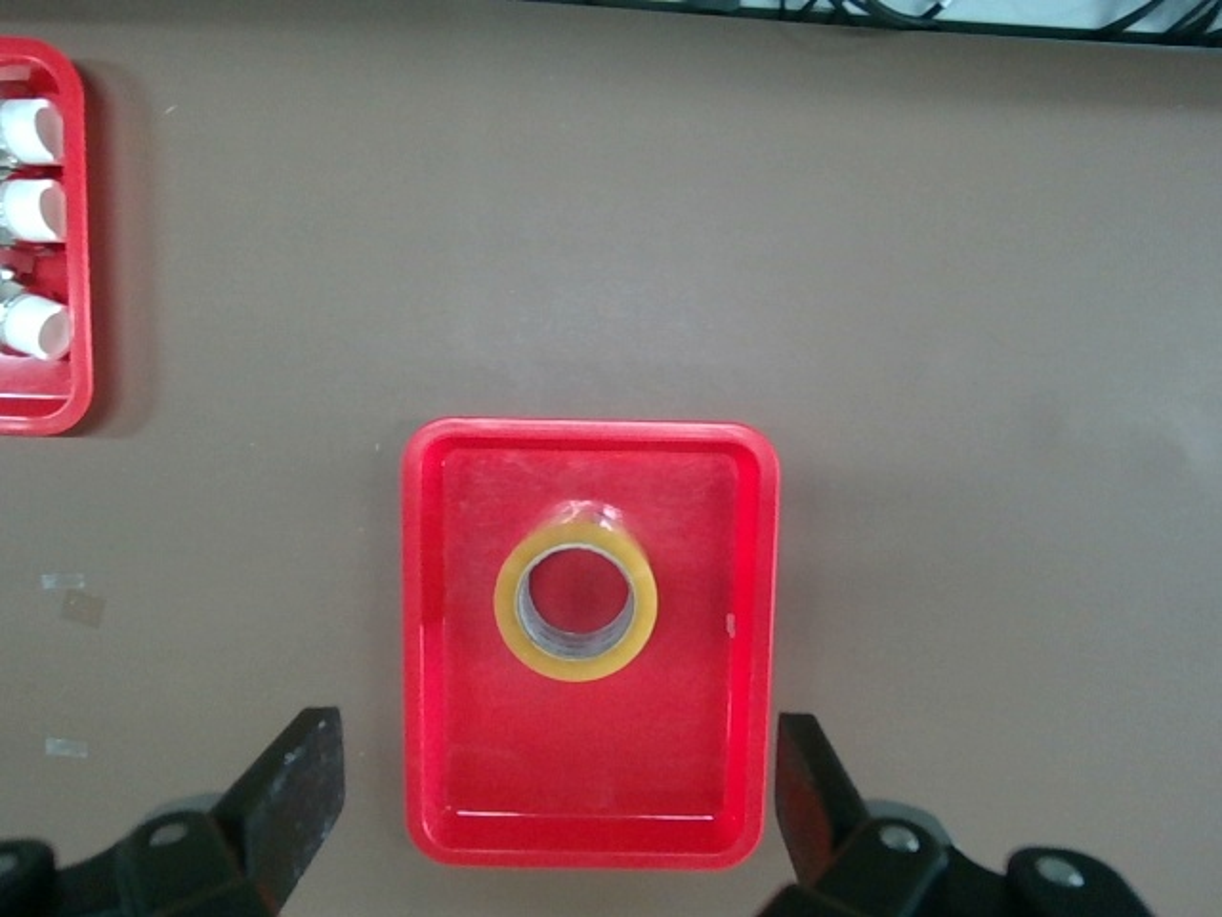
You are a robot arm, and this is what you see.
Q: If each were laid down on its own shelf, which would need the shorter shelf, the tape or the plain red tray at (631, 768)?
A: the tape
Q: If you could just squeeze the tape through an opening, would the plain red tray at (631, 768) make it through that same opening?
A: no
